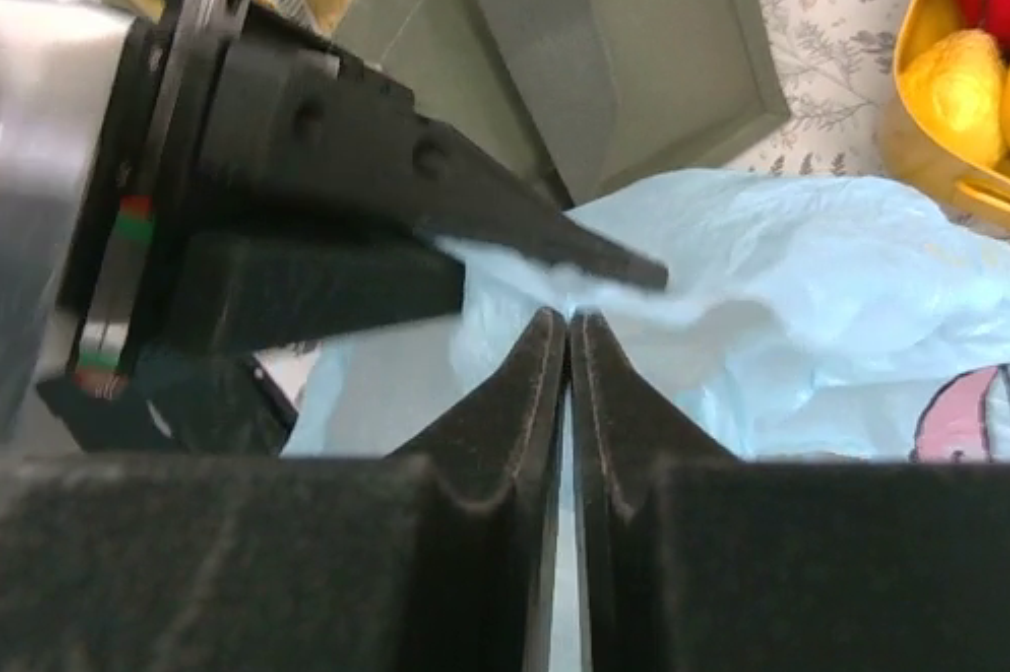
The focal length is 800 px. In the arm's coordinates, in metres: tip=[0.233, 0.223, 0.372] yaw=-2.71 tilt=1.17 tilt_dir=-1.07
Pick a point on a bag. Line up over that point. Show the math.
Bag: at (563, 7)
Where the gripper would land: (676, 417)
Gap right in the image ≈ -0.022 m
Gap up in the image ≈ 0.131 m
Image right, in the arm's axes = (cos(yaw), sin(yaw)) = (cos(-2.71), sin(-2.71)) = (-0.908, -0.418)
Image up, in the arm's axes = (-sin(yaw), cos(yaw)) = (0.418, -0.908)
Move = gap right × image right + gap up × image up = -0.022 × (-0.908, -0.418) + 0.131 × (0.418, -0.908) = (0.075, -0.110) m
Goal = tip + move = (0.233, 0.223) + (0.075, -0.110) = (0.308, 0.113) m
Length of the move = √(0.075² + (-0.110)²) = 0.133 m
Lined up already (within 0.02 m)? 0.133 ≥ 0.02, so no
